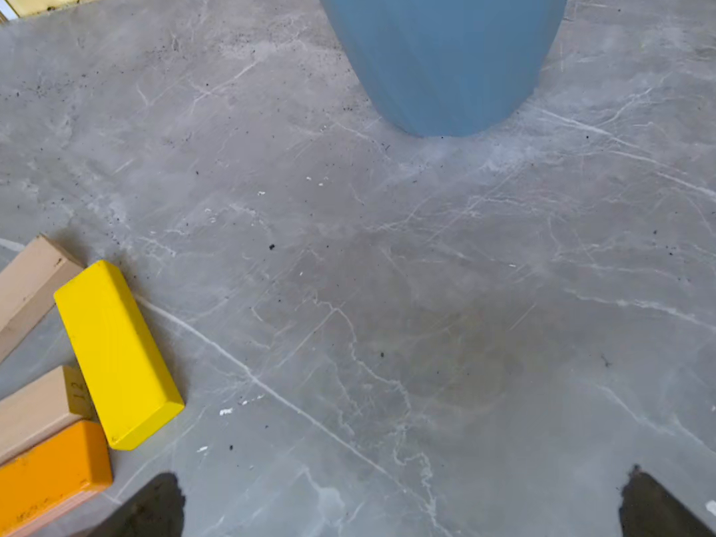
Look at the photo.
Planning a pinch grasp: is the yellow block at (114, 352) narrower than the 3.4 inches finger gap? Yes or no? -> yes
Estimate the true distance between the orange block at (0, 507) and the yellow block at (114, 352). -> 2.9 inches
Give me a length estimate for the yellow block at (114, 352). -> 3.6 inches
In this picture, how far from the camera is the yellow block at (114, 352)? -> 8.7 inches
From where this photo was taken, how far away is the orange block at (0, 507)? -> 7.9 inches
